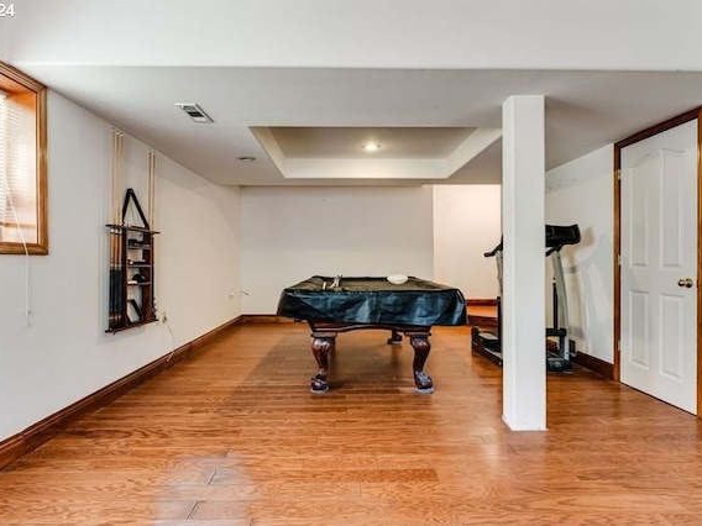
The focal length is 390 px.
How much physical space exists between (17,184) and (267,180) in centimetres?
308

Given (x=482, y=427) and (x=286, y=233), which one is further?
(x=286, y=233)

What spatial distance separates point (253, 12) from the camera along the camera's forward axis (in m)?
2.02

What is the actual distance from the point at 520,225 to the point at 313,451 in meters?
1.78

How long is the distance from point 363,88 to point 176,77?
3.38ft

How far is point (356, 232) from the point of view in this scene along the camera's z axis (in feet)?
20.9

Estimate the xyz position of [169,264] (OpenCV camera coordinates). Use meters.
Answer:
(-1.83, 0.02, 3.98)

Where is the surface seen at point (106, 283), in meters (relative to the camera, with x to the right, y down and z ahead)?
(-1.81, 0.15, 2.92)

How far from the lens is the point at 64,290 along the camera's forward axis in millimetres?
2467

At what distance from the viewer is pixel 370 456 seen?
2107 mm

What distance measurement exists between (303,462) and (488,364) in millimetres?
2543

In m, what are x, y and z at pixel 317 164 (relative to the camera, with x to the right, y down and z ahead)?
(-0.42, -1.23, 4.93)

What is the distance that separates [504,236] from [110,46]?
245 cm

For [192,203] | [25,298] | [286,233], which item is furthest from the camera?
[286,233]

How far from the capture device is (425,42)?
203cm

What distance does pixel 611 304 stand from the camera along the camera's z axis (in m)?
3.49

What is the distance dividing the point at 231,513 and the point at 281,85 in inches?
84.3

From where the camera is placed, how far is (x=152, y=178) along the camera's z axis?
3590 mm

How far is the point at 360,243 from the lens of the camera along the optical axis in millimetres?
6351

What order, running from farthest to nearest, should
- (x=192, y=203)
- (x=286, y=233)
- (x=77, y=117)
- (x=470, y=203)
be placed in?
(x=470, y=203) > (x=286, y=233) > (x=192, y=203) > (x=77, y=117)

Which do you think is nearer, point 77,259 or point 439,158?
point 77,259

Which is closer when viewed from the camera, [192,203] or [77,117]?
[77,117]

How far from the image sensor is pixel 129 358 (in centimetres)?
320
